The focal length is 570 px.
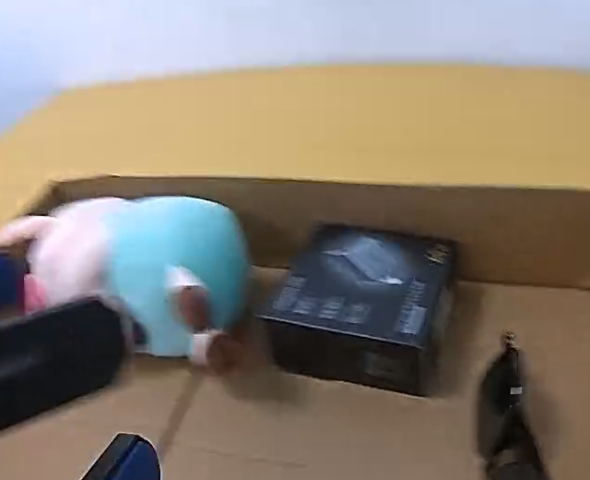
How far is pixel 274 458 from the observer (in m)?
0.298

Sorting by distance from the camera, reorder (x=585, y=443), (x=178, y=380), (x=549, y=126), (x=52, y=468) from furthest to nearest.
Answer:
(x=549, y=126) → (x=178, y=380) → (x=52, y=468) → (x=585, y=443)

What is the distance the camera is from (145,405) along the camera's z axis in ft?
1.124

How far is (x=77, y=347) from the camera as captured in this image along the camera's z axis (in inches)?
3.96

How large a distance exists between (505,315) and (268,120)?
43.7 centimetres

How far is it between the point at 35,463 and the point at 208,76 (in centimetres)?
72.3

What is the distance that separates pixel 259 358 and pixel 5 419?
0.918ft

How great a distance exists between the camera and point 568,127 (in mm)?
586

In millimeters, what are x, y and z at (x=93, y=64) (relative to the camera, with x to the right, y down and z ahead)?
(-385, -327, 980)

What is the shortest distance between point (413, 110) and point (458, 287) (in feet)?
1.148

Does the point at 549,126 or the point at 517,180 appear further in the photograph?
the point at 549,126

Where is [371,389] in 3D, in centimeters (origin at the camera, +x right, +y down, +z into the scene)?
(4.5, 8.8, 32.5)

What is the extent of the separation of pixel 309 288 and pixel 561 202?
16.8 centimetres

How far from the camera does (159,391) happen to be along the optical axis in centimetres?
35.1

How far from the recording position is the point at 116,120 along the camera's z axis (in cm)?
80.6

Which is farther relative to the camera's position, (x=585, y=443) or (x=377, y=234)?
(x=377, y=234)

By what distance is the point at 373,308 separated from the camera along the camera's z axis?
0.316 metres

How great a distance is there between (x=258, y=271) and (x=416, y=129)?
11.55 inches

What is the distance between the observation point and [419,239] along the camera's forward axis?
14.19 inches

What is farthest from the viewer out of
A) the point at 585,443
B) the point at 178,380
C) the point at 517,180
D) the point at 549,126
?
the point at 549,126

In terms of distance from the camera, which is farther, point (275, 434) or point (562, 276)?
point (562, 276)

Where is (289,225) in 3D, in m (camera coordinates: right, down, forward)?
(-0.004, -0.010, 0.404)

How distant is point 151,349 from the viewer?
1.155ft
